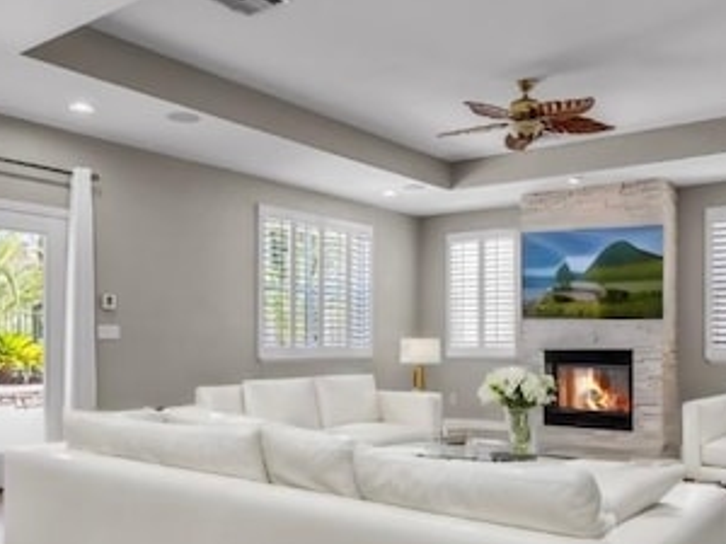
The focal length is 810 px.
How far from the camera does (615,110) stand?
6658mm

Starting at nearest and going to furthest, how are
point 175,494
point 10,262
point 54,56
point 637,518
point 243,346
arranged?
point 637,518
point 175,494
point 54,56
point 10,262
point 243,346

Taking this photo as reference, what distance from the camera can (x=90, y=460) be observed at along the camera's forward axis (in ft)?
9.71

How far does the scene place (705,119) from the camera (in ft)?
22.9

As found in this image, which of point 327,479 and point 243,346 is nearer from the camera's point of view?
point 327,479

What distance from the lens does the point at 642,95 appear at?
6298 millimetres

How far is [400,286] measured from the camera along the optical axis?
964cm

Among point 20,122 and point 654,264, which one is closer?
point 20,122

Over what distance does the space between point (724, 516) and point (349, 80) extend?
14.2ft

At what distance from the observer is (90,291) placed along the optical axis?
602cm

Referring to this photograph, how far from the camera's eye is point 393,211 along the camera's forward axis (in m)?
9.53

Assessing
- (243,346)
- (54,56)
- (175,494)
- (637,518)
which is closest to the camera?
(637,518)

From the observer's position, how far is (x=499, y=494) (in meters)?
1.97

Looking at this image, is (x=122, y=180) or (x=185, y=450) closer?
(x=185, y=450)

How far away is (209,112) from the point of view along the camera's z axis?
5752 mm

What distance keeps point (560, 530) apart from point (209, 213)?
576 cm

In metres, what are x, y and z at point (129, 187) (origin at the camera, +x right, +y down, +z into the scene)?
(-1.88, -0.67, 6.58)

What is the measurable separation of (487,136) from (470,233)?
2269 mm

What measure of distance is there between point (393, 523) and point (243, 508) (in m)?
0.56

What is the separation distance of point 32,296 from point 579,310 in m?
5.31

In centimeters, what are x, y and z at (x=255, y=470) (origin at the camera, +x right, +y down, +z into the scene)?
(-35, 64, 254)

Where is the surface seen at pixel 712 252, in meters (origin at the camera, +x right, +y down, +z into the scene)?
(3.44, -0.17, 8.03)

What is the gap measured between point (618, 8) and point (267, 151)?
3049 mm
